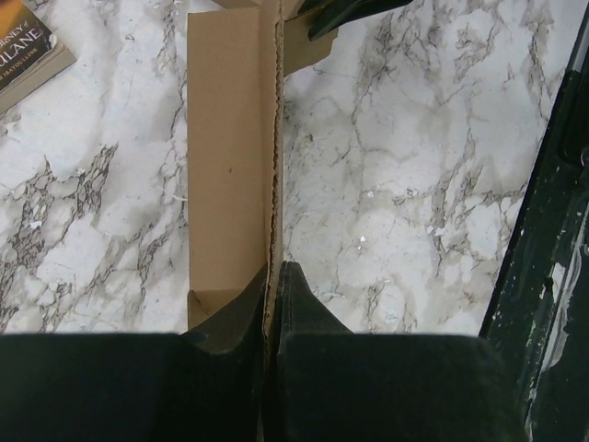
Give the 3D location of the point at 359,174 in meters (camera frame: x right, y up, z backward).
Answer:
(0.059, 0.049, -0.346)

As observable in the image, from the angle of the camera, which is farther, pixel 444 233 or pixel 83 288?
pixel 444 233

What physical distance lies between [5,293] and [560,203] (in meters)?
0.525

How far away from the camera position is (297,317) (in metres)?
0.088

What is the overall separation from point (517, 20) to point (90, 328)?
0.535m

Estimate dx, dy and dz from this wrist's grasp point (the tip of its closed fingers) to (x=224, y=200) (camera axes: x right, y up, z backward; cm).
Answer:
(-3.2, 3.2, -4.1)

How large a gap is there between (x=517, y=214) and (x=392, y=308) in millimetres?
168

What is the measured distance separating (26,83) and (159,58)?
110mm

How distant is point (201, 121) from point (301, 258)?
0.168 meters

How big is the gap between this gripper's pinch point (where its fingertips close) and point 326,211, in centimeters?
19.1

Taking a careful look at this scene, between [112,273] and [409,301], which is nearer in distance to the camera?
[112,273]

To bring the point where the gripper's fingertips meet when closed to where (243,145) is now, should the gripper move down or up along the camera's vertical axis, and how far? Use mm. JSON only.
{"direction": "up", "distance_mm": 61}

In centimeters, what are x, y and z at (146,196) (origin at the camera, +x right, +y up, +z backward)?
(-13.0, 2.5, -31.0)

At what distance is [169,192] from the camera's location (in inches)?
12.36

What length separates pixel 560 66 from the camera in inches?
15.95

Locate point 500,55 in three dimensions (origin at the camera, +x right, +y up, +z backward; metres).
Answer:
(0.223, 0.188, -0.394)

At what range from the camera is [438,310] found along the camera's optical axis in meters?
0.339

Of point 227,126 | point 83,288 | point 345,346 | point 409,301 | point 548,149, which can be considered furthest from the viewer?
point 548,149

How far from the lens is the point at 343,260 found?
331mm

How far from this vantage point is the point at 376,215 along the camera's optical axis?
0.343 m

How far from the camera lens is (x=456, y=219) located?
356 mm

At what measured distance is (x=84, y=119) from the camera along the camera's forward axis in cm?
31.1

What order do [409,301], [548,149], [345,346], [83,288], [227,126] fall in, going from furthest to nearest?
[548,149] → [409,301] → [83,288] → [227,126] → [345,346]

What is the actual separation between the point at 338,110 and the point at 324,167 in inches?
2.34

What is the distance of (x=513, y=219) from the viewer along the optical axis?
0.366 metres

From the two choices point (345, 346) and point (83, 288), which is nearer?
point (345, 346)

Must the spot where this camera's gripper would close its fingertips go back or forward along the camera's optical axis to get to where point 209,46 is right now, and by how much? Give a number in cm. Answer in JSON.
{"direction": "forward", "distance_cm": 4.3}
